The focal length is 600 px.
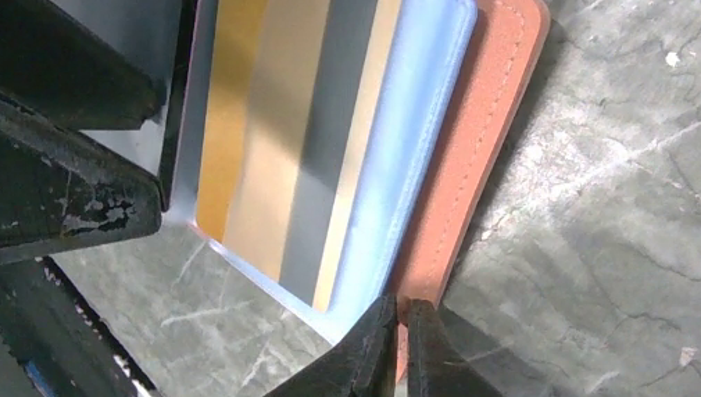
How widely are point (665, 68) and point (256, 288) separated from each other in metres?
0.133

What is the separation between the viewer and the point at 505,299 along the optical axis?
0.137 metres

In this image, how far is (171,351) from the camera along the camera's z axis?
23.1cm

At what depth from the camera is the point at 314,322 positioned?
0.163 meters

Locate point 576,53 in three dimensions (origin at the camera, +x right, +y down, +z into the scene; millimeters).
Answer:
(44, -29, 116)

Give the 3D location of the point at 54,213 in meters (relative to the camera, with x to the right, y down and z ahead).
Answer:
(-0.055, 0.003, 0.121)

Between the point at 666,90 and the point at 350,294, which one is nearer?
the point at 666,90

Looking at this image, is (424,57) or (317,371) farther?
(424,57)

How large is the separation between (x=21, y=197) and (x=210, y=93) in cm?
6.1

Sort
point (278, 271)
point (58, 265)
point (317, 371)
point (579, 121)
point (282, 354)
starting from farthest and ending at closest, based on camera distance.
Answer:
point (58, 265)
point (282, 354)
point (278, 271)
point (579, 121)
point (317, 371)

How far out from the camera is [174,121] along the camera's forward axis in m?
0.172

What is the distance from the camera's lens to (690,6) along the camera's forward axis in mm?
101

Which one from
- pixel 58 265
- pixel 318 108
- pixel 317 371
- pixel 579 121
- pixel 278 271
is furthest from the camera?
pixel 58 265

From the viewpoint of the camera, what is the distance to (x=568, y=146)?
0.394 ft

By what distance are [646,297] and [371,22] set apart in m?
0.082

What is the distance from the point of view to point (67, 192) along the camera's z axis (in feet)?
0.394

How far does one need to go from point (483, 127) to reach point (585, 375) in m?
0.060

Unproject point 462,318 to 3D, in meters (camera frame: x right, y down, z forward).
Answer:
(0.028, 0.030, 0.146)

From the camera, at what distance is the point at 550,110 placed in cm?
12.1

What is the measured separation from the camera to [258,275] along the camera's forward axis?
0.565 ft

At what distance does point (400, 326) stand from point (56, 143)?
0.270ft

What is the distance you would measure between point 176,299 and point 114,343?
5.6cm

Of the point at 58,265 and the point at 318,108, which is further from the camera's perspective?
the point at 58,265
